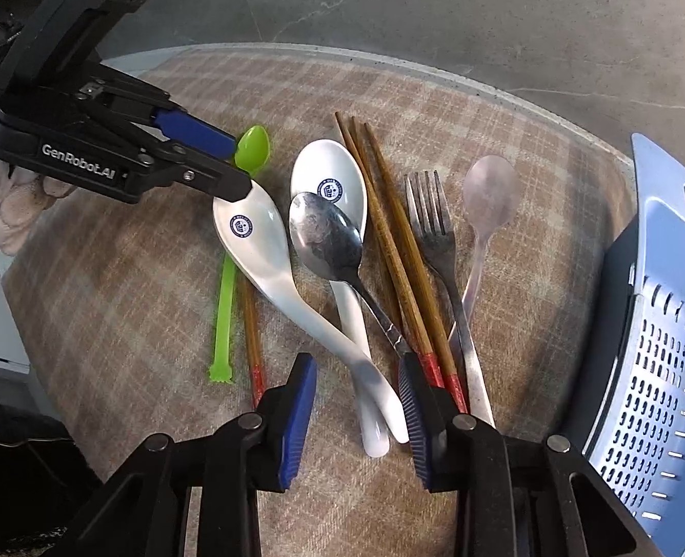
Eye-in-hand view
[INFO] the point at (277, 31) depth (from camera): 323 millimeters
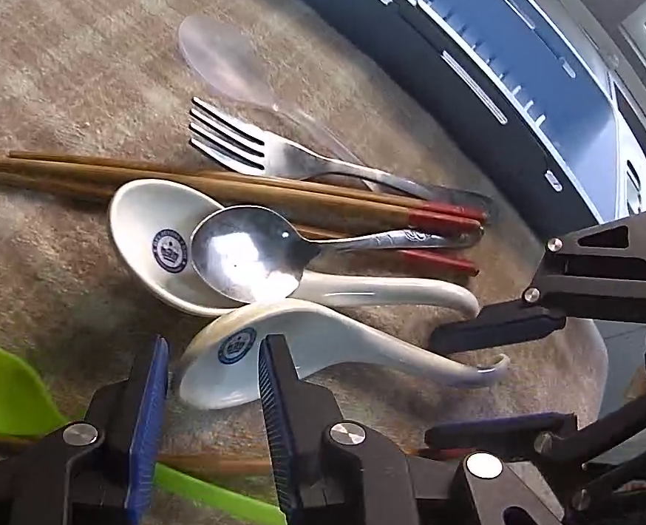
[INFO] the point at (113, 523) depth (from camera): 62 millimeters
